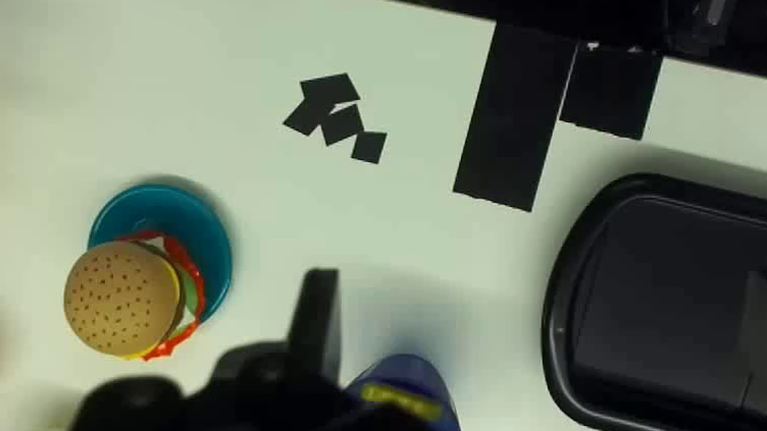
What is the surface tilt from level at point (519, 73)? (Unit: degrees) 1
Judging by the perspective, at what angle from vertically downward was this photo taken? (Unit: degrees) 11
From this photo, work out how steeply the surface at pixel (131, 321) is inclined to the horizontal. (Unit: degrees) 12
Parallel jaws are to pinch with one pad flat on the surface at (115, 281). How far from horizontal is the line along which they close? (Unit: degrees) 73
